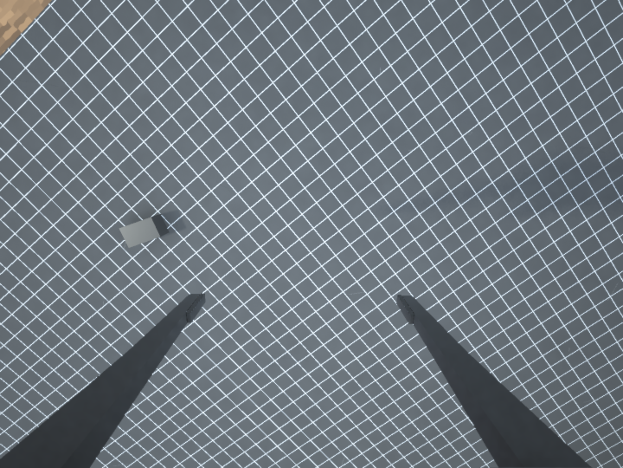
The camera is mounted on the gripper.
Input: how do i move the hand so it points straight at the block, left/right and up/down
I need it in millimetres.
Output: Left: 132 mm / up: 11 mm
Input: how do i move the hand so it points straight at the point at (574, 407), left/right and up/down
I need it in millimetres.
Output: Right: 279 mm / down: 181 mm
Input: how do i move the hand so it points straight at the point at (167, 385), left/right and up/down
I need it in millimetres.
Output: Left: 138 mm / down: 152 mm
Input: How far away along the pointing direction is the block from the gripper fingertips? I need it in millimetres.
Output: 101 mm
Input: How far does the point at (27, 242) sit to either side of the jaws? I need it in millimetres.
Output: Left: 246 mm
Input: What advance is still needed to bring the fingertips level with the point at (27, 242)? I need it in millimetres.
Output: 119 mm
